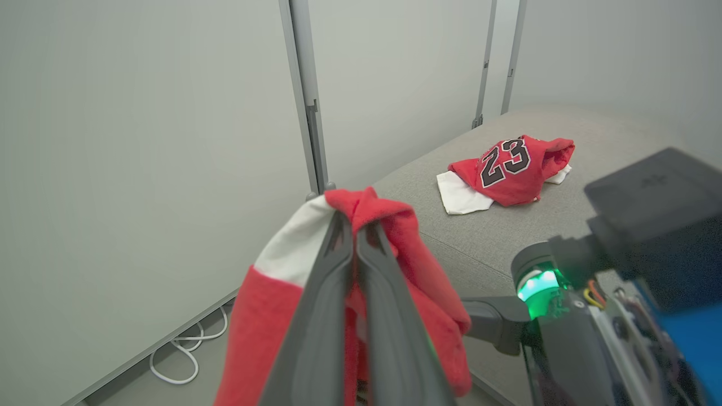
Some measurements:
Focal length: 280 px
What's the distance between the spot at pixel (579, 130) and the numbered jersey at (510, 166)? Report lengths in metres. A rough figure will do. Digits only. 0.48
At what distance from the camera does the numbered jersey at (510, 166) appear? Report lengths in metres. A rough figure will do. Digits only. 0.46
I need to know: is the spot at pixel (579, 130) nearer the camera than the spot at pixel (552, 376) is? no
Guess how far the spot at pixel (282, 197) is from the lens. Report lengths in metres. A rough figure will do. Digits only. 0.76
Need the farther of the spot at pixel (403, 351) and the spot at pixel (468, 162) from the camera. spot at pixel (468, 162)
What distance separates the spot at pixel (650, 197) from the camera? Report lengths in metres. A rough figure will do. Digits only. 0.06
Find out if the spot at pixel (89, 292) is farther than 0.3 m from the camera yes
